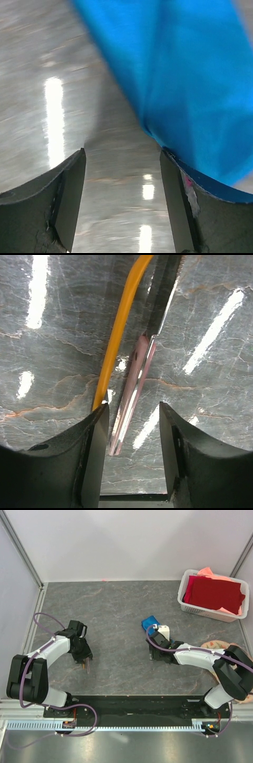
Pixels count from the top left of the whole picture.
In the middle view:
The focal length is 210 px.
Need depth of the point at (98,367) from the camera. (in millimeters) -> 136
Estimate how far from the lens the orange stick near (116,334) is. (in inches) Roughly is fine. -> 4
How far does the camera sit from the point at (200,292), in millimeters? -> 113
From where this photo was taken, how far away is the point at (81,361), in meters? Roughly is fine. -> 0.13
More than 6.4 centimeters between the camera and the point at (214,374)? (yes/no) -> Yes
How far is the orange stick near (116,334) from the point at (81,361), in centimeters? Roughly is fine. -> 3
